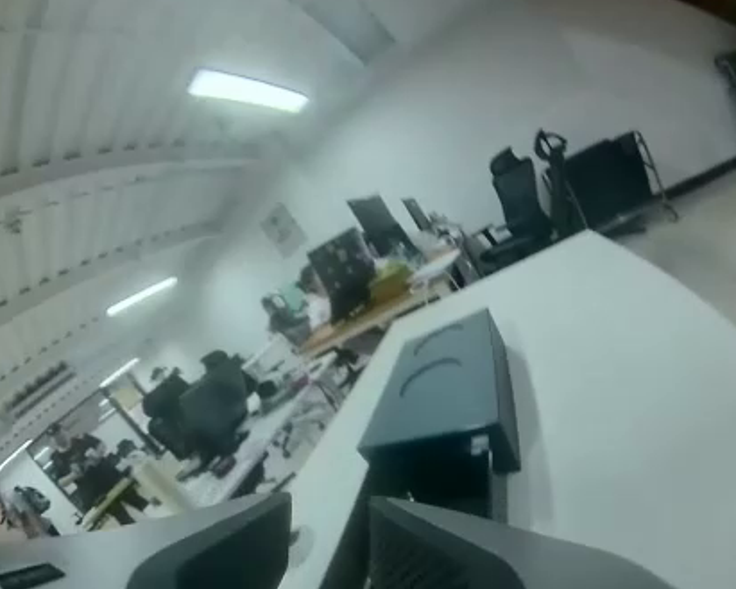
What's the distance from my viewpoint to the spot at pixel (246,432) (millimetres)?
Around 899 mm.
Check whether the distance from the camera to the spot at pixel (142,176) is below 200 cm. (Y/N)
N
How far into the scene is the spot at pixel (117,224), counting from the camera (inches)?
Roughly 111.8 in.
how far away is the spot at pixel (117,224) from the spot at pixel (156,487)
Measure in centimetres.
Estimated: 396.7 cm.
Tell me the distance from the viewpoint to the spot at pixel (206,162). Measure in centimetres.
The camera is 311.8 cm from the spot at pixel (206,162).
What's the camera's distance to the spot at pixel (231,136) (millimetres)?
Roughly 3359 mm.
